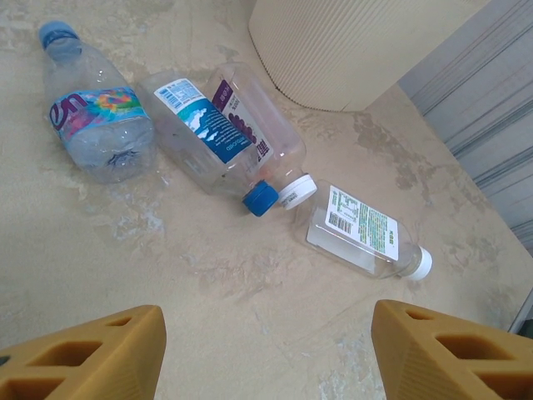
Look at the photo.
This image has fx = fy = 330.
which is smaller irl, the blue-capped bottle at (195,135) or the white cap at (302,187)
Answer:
The white cap.
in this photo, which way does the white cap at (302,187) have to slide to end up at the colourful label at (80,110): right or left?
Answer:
Left.
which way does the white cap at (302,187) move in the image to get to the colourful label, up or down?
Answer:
Up.
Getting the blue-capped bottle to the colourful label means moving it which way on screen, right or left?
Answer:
Left.
